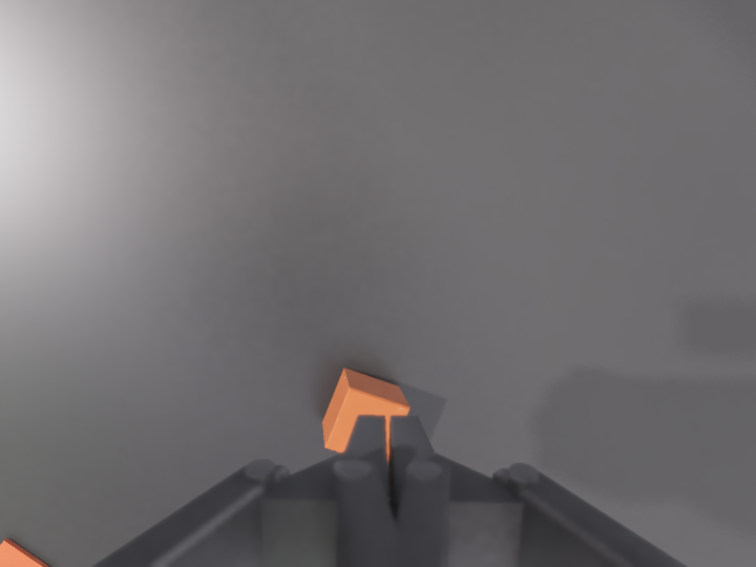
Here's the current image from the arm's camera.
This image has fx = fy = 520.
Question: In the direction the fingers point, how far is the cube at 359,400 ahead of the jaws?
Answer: 9.4 cm

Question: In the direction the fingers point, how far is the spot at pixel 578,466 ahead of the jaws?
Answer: 13.2 cm

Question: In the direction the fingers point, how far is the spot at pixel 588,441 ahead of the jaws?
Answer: 13.3 cm

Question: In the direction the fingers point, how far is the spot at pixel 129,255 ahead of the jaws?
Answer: 11.3 cm

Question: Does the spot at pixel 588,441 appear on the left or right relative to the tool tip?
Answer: right

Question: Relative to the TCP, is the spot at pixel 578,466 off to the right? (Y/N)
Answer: Y

